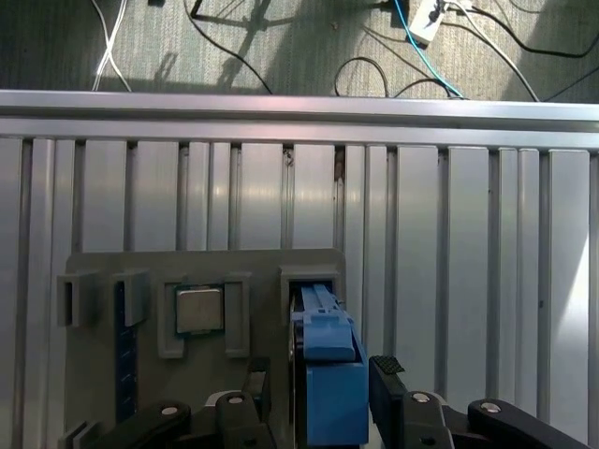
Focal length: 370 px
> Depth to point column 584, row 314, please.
approximately 28.6 centimeters
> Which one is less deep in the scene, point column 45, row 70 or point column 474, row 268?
point column 474, row 268
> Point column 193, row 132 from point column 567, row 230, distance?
approximately 30.1 centimeters
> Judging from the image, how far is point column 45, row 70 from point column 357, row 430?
approximately 139.5 centimeters
